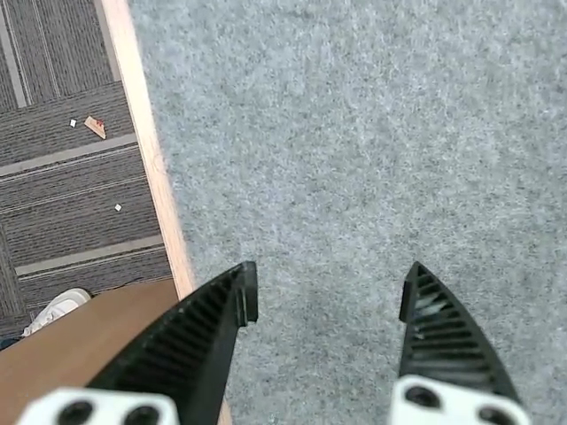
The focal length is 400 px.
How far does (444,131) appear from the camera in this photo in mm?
170

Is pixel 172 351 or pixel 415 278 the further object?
pixel 415 278

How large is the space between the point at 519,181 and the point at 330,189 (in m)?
0.078

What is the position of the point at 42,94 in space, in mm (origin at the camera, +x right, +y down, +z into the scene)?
(-518, -256, 906)

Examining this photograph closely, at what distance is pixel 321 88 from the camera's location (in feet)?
0.566

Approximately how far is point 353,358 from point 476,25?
0.151 m

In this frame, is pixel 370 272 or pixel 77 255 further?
pixel 77 255

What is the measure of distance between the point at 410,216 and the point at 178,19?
0.131 metres

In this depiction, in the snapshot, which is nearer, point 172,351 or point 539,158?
point 172,351

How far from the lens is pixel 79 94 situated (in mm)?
898

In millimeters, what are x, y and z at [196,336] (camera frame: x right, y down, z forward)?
(-19, 31, 99)

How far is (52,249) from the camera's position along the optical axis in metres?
0.942

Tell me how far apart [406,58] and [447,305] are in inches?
4.24

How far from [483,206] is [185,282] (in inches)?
5.34

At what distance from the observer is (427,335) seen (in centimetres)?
9.8

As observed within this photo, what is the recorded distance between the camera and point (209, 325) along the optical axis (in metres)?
0.104

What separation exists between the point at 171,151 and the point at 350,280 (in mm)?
99

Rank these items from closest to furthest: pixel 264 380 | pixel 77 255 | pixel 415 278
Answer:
pixel 415 278 → pixel 264 380 → pixel 77 255

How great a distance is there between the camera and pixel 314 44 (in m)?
0.171

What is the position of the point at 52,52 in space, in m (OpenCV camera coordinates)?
(-0.489, -0.344, 0.892)

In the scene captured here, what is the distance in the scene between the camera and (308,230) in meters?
0.179

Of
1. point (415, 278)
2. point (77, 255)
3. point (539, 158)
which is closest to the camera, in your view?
point (415, 278)

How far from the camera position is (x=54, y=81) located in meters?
0.900
